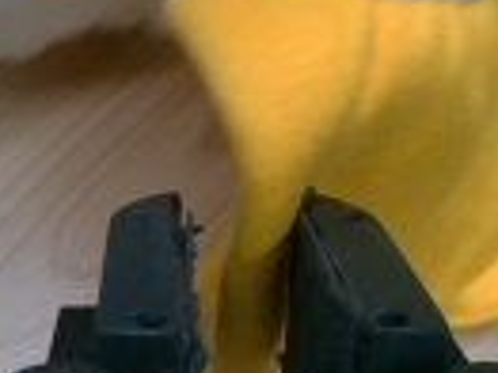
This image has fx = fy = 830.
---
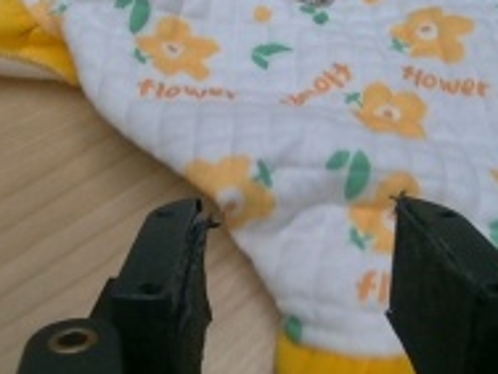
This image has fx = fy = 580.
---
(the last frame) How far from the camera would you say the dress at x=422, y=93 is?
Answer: ~19.7 cm
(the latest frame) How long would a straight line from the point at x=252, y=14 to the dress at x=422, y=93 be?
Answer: ~7.1 cm
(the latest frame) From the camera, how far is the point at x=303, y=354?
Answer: ~14.9 cm
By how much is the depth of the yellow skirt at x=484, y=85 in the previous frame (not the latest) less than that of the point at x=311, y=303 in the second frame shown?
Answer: 2.2 cm
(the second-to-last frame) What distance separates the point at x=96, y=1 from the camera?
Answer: ~16.2 cm
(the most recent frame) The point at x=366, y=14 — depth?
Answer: ~22.5 cm
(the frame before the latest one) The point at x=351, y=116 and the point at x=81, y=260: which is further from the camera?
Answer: The point at x=81, y=260
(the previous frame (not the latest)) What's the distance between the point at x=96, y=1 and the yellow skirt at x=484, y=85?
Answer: ~7.5 cm
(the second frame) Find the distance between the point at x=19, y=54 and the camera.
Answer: ~20.4 cm
